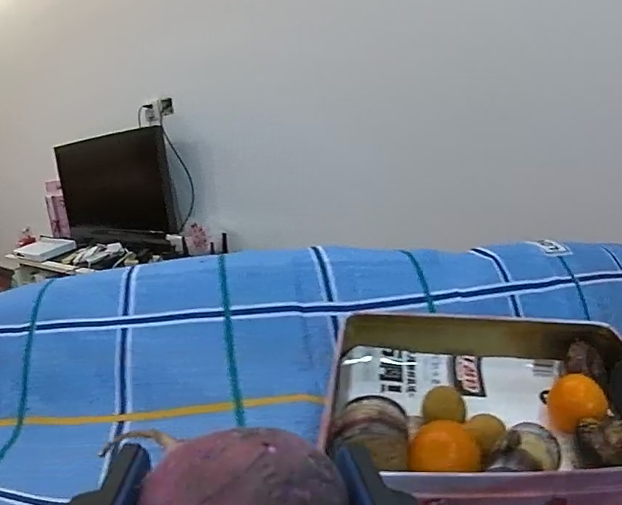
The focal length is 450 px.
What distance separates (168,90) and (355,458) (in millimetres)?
1849

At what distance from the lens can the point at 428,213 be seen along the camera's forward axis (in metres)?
1.339

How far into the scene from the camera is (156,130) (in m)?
1.613

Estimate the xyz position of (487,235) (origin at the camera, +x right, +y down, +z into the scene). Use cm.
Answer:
(52.0, -6.5, 125.9)

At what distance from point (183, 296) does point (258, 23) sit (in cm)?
139.0

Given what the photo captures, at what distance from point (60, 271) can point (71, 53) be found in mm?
1159

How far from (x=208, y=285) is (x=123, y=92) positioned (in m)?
1.831

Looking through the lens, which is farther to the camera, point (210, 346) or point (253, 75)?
point (253, 75)

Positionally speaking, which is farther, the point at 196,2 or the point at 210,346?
the point at 196,2

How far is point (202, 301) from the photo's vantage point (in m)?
0.331

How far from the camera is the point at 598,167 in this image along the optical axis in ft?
3.416

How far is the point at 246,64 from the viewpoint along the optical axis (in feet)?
4.926

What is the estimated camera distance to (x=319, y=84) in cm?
139.7

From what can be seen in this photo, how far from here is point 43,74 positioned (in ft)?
6.881

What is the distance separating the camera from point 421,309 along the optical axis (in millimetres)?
340

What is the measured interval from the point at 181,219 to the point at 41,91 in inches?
51.97

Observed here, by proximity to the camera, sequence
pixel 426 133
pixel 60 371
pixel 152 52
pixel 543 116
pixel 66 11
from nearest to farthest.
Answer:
pixel 60 371 → pixel 543 116 → pixel 426 133 → pixel 152 52 → pixel 66 11

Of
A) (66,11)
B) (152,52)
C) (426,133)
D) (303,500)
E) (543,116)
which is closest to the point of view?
(303,500)

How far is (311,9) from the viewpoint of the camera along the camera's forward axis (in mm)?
1332

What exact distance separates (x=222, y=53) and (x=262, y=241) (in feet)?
2.395

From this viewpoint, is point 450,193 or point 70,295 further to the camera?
point 450,193

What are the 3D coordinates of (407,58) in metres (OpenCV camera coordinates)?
(0.298, -0.586, 1.239)

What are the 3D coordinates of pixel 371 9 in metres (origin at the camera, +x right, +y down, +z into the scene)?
(0.208, -0.758, 1.240)
